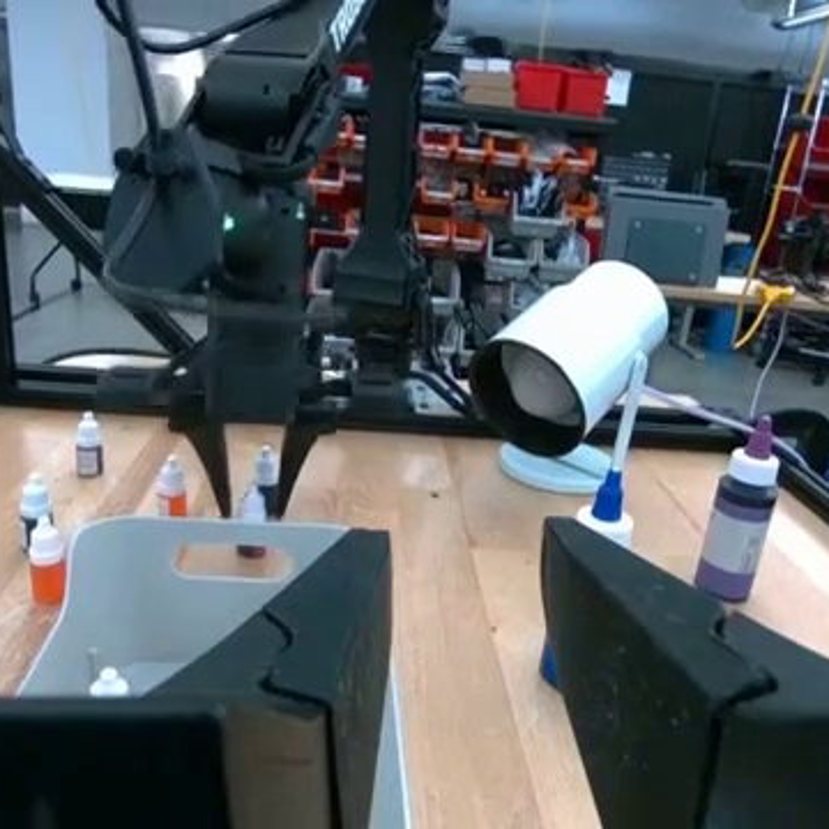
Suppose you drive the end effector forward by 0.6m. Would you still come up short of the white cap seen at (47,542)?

No.

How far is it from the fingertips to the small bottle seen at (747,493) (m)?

0.396

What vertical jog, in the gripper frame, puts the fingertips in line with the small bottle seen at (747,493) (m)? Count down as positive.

0.145

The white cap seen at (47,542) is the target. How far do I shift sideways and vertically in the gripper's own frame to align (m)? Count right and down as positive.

(-0.201, 0.150)

